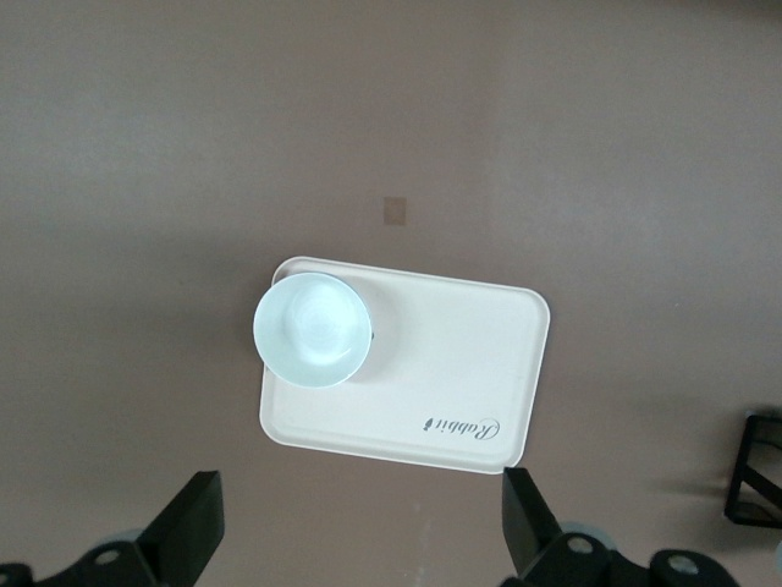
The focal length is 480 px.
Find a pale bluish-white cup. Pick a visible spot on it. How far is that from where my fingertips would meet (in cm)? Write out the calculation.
Where the fingertips would meet: at (365, 478), depth: about 16.4 cm
Pale bluish-white cup: at (314, 332), depth: about 52.0 cm
Ahead = object depth - fingertip depth = 52.0 - 16.4 = 35.6 cm
Right of the fingertips: about -7.8 cm
Down from the fingertips: about -2.6 cm
Total distance = sqrt(ahead^2 + right^2 + down^2) = sqrt(35.6^2 + (-7.8)^2 + (-2.6)^2) = 36.5 cm
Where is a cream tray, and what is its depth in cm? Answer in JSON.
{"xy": [488, 355], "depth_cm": 53.5}
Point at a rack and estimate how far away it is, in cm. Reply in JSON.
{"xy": [758, 470], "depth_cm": 55.0}
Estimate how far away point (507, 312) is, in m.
0.53
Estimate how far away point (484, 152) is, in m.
0.50
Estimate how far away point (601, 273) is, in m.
0.52
